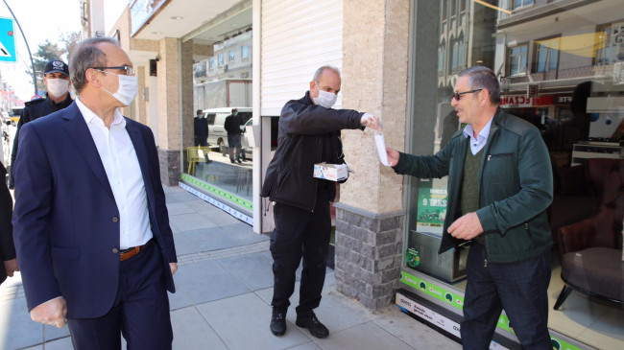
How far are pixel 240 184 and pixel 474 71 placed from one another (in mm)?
6059

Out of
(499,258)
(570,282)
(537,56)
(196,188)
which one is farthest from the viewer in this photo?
(196,188)

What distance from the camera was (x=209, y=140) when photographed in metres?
9.98

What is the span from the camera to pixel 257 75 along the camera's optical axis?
6.13 metres

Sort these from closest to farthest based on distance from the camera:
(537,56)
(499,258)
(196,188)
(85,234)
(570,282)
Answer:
(85,234), (499,258), (570,282), (537,56), (196,188)

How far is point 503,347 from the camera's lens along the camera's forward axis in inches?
119

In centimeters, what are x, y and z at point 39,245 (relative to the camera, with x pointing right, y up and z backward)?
(-115, -30, -172)

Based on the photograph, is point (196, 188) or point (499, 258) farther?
point (196, 188)

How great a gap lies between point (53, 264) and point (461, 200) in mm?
2227

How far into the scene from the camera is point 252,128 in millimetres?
6164

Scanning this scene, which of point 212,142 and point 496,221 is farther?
point 212,142

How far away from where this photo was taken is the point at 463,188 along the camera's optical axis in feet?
8.21

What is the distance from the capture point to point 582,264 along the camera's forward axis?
3352 millimetres

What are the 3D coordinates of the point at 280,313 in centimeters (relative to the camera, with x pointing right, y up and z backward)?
(-26, -116, -339)

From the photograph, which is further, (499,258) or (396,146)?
(396,146)

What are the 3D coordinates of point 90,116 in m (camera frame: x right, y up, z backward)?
(-1.08, 0.29, -1.97)

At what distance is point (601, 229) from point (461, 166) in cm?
229

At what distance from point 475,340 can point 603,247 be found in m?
1.98

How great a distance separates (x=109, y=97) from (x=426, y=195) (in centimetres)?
295

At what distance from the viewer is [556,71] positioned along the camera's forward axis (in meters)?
6.87

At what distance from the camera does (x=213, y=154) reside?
9664 mm

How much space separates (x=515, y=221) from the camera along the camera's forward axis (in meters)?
2.08

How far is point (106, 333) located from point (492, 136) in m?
2.24
